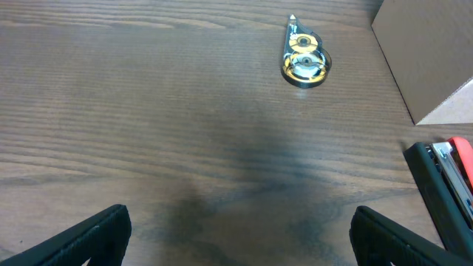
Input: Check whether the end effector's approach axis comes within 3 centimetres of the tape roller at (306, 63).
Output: No.
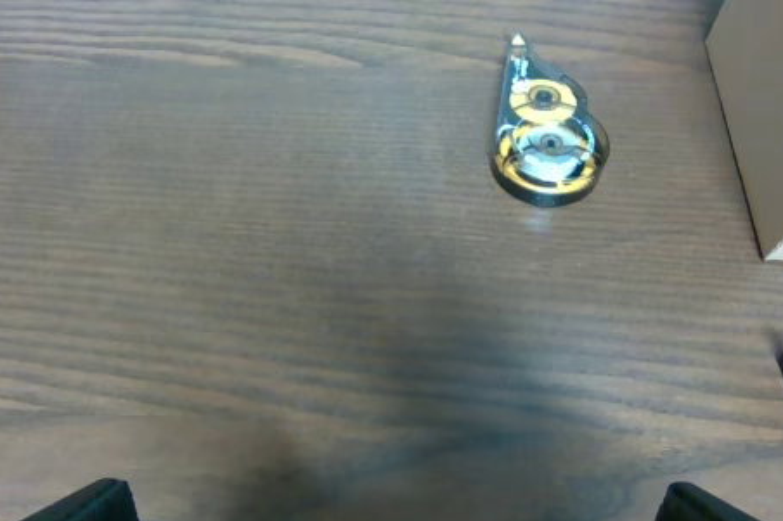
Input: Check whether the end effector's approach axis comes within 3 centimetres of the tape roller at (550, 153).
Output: No.
